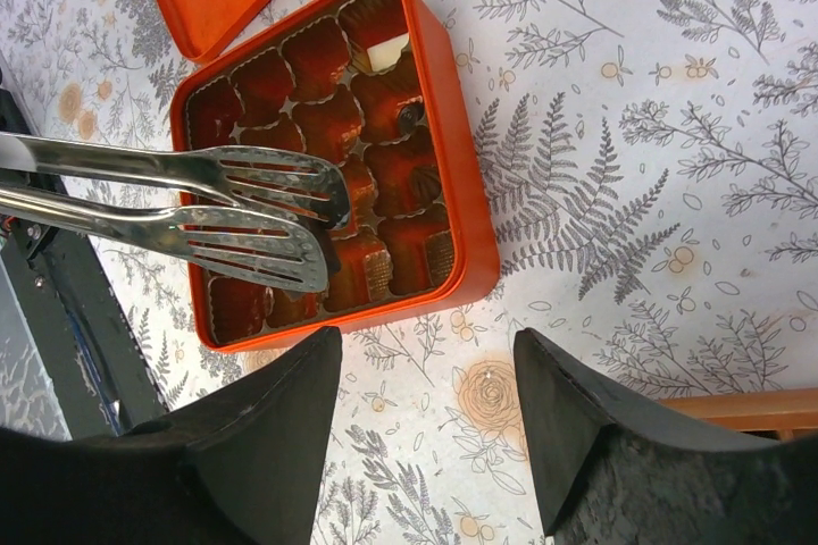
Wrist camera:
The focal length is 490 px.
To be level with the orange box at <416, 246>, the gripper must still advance 0.114 metres.
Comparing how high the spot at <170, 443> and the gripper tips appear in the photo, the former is lower.
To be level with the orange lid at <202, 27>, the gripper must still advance 0.335 metres.
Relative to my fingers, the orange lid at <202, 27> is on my left.
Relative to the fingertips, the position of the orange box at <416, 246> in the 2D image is higher.
